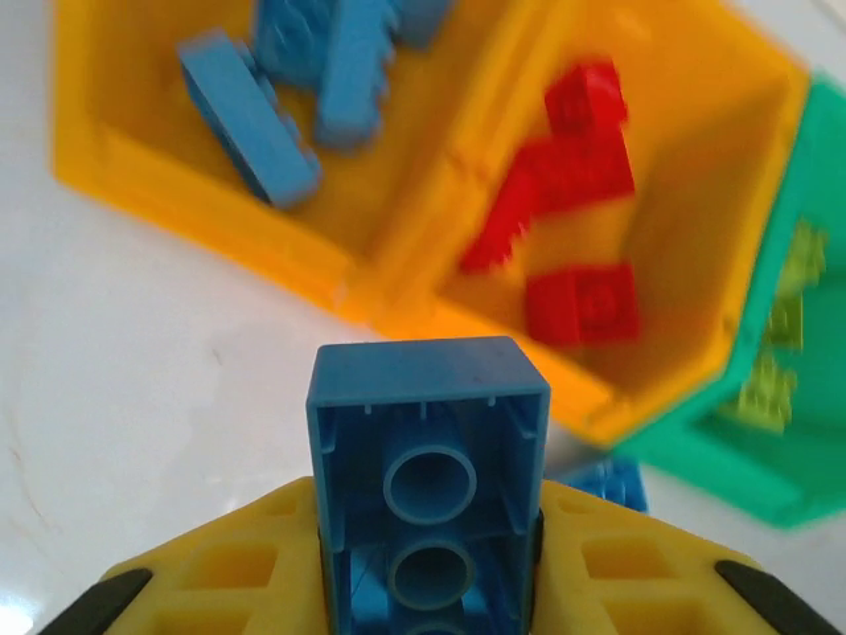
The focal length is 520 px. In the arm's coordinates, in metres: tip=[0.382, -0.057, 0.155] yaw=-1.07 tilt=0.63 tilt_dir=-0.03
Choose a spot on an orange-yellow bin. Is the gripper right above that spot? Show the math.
Orange-yellow bin: at (701, 258)
Spot straight below the gripper: (432, 510)
Offset right in the image ≈ 0.148 m
Offset up in the image ≈ 0.067 m
Image right, in the arm's axes = (cos(yaw), sin(yaw)) = (cos(-1.07), sin(-1.07)) = (0.480, -0.877)
Image up, in the arm's axes = (-sin(yaw), cos(yaw)) = (0.877, 0.480)
Move = offset right * image right + offset up * image up = 0.148 * (0.480, -0.877) + 0.067 * (0.877, 0.480) = (0.130, -0.098) m
Target = tip + move = (0.382, -0.057) + (0.130, -0.098) = (0.512, -0.155) m
Distance to move = sqrt(0.130^2 + (-0.098)^2) = 0.163 m
Lined up (within 0.02 m)? 0.163 >= 0.02, so no
